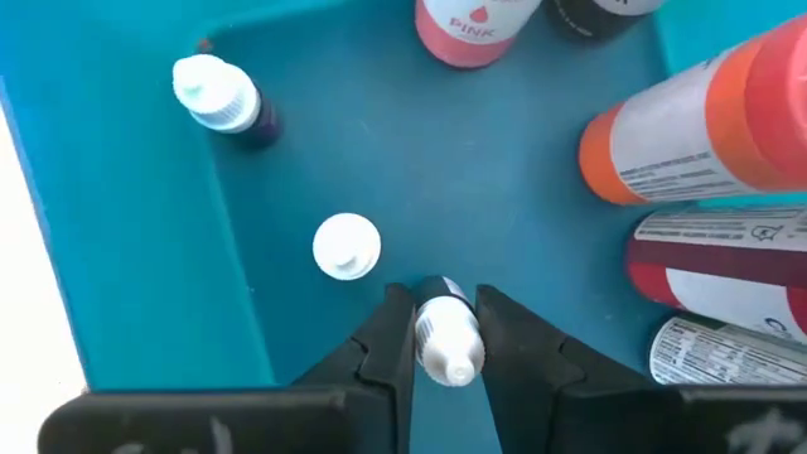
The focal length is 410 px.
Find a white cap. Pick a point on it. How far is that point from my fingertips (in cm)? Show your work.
Where the fingertips would meet: at (444, 299), depth: about 10.9 cm
White cap: at (346, 237), depth: about 10.0 cm
Ahead = object depth - fingertip depth = 10.0 - 10.9 = -0.9 cm
Right of the fingertips: about -2.5 cm
Down from the fingertips: about -1.7 cm
Straight-line distance = sqrt(ahead^2 + right^2 + down^2) = sqrt((-0.9)^2 + (-2.5)^2 + (-1.7)^2) = 3.2 cm
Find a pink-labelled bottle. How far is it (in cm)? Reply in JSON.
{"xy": [469, 29], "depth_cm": 11.5}
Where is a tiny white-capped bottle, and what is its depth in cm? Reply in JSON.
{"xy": [449, 352], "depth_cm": 9.0}
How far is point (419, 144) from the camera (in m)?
0.147
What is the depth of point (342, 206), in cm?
14.5
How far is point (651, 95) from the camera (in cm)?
11.1
